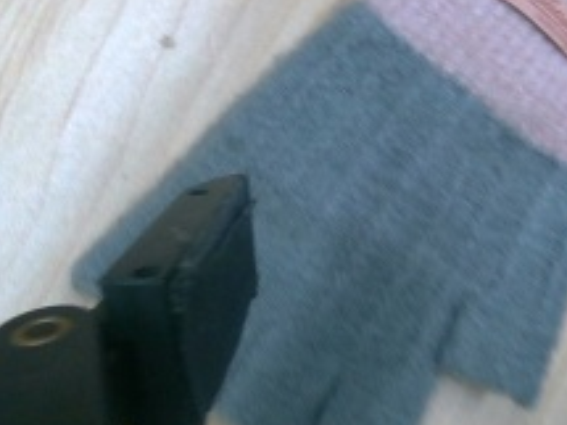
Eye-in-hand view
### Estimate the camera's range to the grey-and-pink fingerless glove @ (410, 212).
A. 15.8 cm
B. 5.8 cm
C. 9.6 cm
A

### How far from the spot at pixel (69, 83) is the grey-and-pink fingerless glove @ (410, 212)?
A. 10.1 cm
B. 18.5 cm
A

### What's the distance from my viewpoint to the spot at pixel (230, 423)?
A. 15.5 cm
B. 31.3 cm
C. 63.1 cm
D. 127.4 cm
A

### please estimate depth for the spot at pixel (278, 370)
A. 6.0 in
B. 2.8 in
A

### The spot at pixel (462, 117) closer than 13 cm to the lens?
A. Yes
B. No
B

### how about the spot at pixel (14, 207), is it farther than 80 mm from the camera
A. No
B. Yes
B

